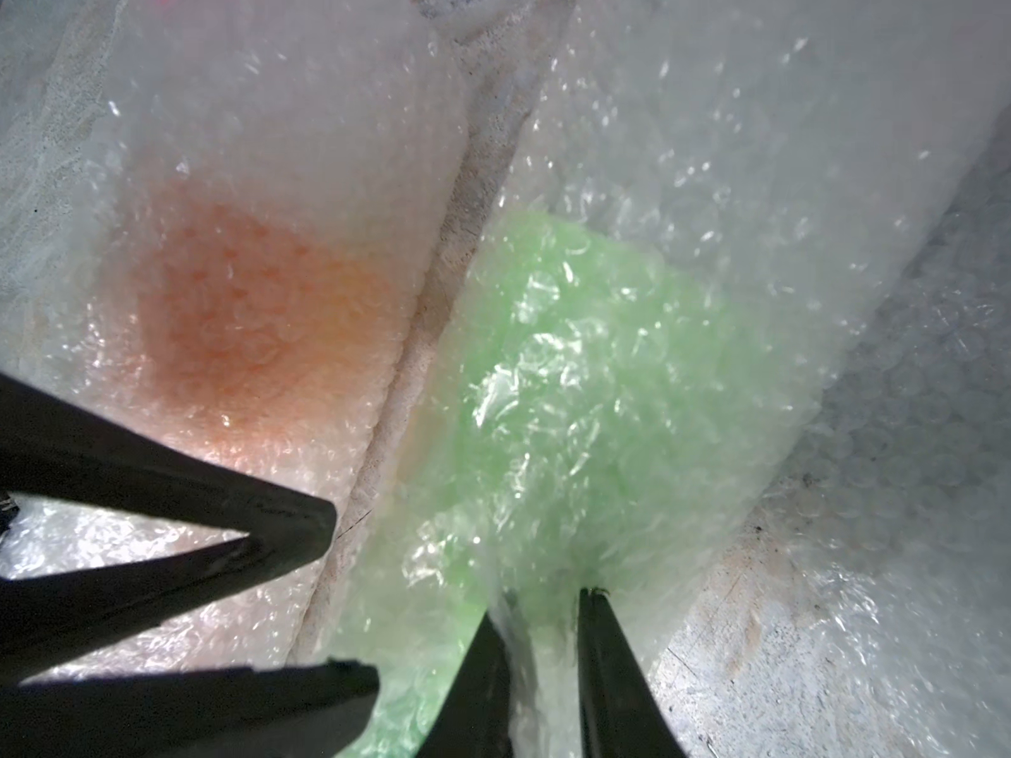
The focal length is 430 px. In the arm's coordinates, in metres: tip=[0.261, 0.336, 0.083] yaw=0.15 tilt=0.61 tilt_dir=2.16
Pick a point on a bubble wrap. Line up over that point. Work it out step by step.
Bubble wrap: pixel (213, 290)
Where the gripper would land: (593, 531)
Gap right in the picture ≈ -0.098 m
Gap up in the picture ≈ 0.074 m
Picture right, in the arm's axes = (cos(yaw), sin(yaw)) = (cos(0.15), sin(0.15)) = (0.989, 0.149)
Picture up, in the arm's axes = (-sin(yaw), cos(yaw)) = (-0.149, 0.989)
Move = gap right · picture right + gap up · picture up = -0.098 · (0.989, 0.149) + 0.074 · (-0.149, 0.989) = (-0.108, 0.059) m
Goal = tip + move = (0.261, 0.336) + (-0.108, 0.059) = (0.153, 0.395) m
Distance to move = √((-0.108)² + 0.059²) = 0.123 m
Lined up before moving (within 0.02 m)? 0.123 ≥ 0.02, so no
